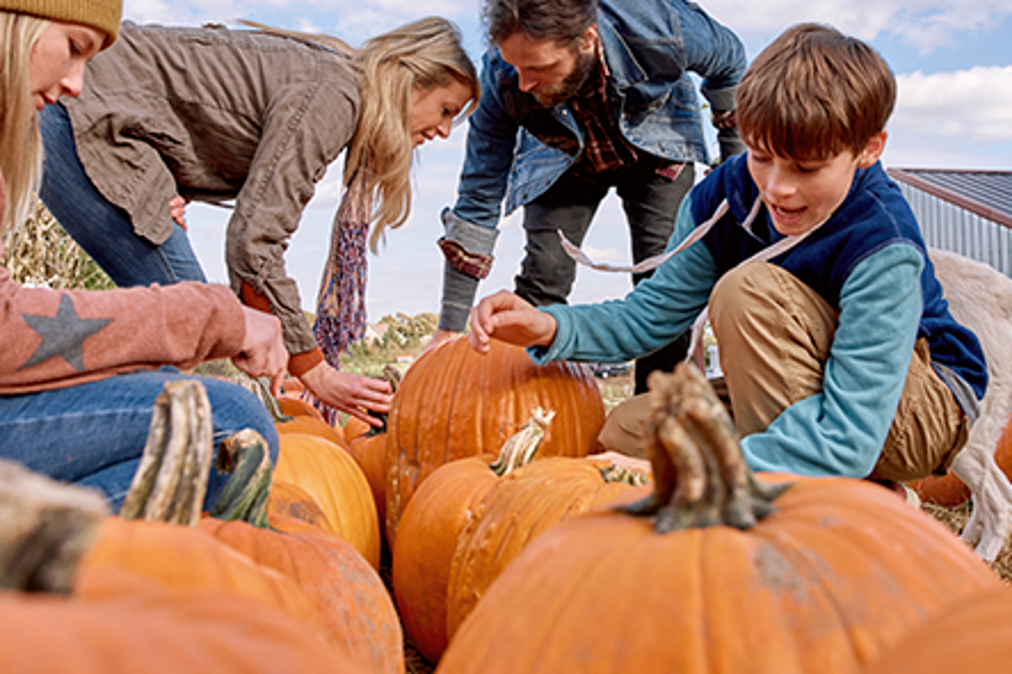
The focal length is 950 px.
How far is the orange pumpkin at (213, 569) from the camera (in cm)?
91.6
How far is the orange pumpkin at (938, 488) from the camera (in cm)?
416.0
